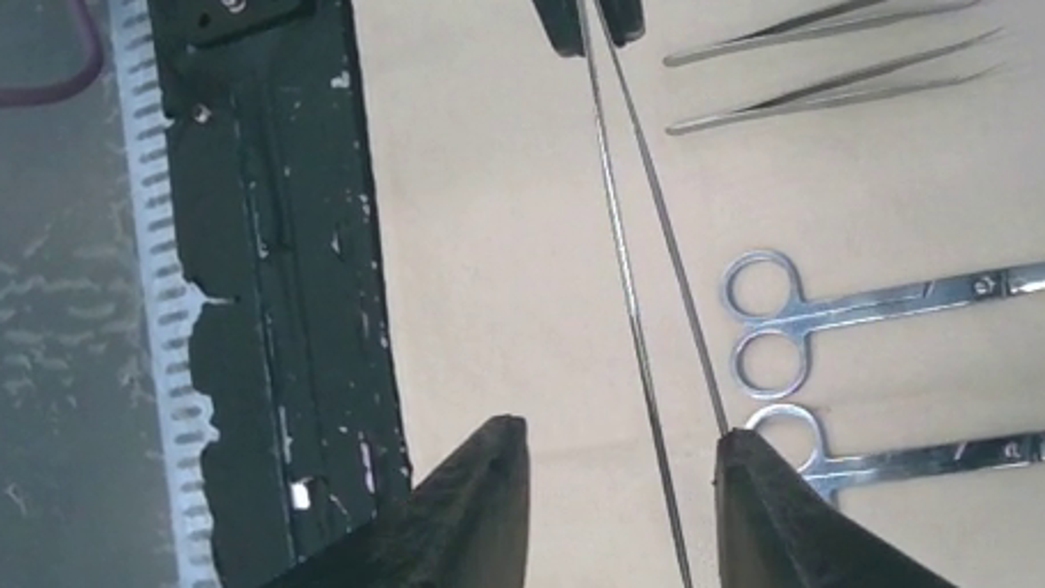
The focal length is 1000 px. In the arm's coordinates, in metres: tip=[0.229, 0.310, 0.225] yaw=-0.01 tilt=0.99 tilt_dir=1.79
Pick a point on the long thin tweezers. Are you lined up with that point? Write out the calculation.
Long thin tweezers: at (823, 24)
Where the gripper would land if lowered straight down: (819, 426)
Gap right in the image ≈ 0.005 m
Gap up in the image ≈ 0.140 m
Image right, in the arm's axes = (cos(yaw), sin(yaw)) = (cos(-0.01), sin(-0.01)) = (1.000, -0.010)
Image up, in the arm's axes = (-sin(yaw), cos(yaw)) = (0.010, 1.000)
Move = gap right × image right + gap up × image up = 0.005 × (1.000, -0.010) + 0.140 × (0.010, 1.000) = (0.006, 0.140) m
Goal = tip + move = (0.229, 0.310) + (0.006, 0.140) = (0.235, 0.450) m
Distance to move = √(0.006² + 0.140²) = 0.140 m
Lined up (within 0.02 m)? 0.140 ≥ 0.02, so no
